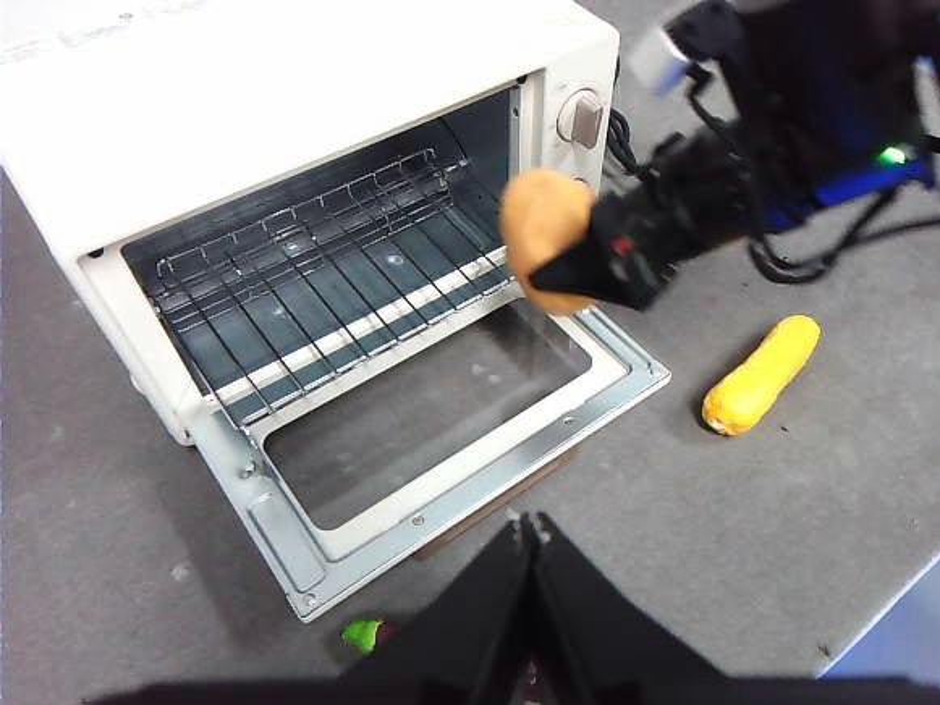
Move the jaws to point at the tan-orange potato at 546,238: how far each way (mm)? Answer in a sentence.
=> Go 8 mm to the right and 7 mm up.
Please estimate how far the tan-orange potato at 546,238 lies ahead of the gripper tips along its pointing axis. I need it in mm. Tell me briefly.
=> 306 mm along the approach axis.
